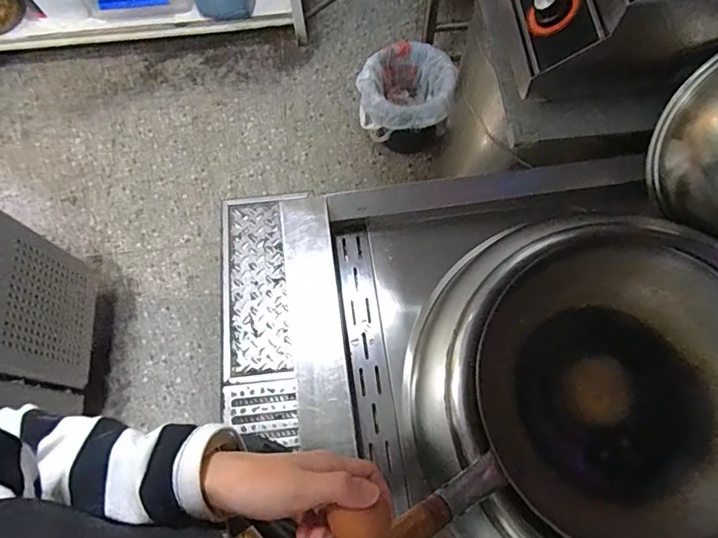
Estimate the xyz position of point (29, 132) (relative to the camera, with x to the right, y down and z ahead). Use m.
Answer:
(-1.135, -0.470, 1.693)

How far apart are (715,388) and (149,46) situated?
1.85 metres

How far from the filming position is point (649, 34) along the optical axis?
25.46 inches

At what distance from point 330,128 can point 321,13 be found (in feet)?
1.64

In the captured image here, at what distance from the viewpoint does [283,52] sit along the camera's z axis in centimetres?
176.2

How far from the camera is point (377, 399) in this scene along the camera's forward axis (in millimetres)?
672

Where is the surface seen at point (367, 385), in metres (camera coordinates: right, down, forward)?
(0.011, 0.161, 0.679)

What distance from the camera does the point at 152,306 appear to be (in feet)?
4.87

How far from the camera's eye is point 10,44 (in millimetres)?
1646

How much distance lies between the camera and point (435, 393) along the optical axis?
619 mm

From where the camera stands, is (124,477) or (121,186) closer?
(124,477)

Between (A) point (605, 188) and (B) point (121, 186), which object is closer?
(A) point (605, 188)

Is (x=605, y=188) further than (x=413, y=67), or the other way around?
(x=413, y=67)

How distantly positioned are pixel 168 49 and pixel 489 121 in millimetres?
1222

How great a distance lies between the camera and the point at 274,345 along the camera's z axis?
4.748 ft

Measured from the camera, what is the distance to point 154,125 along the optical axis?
1.72 metres

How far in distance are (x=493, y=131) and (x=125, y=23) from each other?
1322 mm

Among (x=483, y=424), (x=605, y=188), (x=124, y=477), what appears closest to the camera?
(x=124, y=477)

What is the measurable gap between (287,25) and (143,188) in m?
0.76

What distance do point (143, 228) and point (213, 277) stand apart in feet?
0.95

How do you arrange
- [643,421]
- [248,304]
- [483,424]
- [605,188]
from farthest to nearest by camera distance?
[248,304]
[605,188]
[643,421]
[483,424]

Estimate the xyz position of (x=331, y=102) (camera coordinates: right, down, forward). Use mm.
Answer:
(-97, -581, 1713)

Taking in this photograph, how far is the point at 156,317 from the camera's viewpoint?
1476 mm
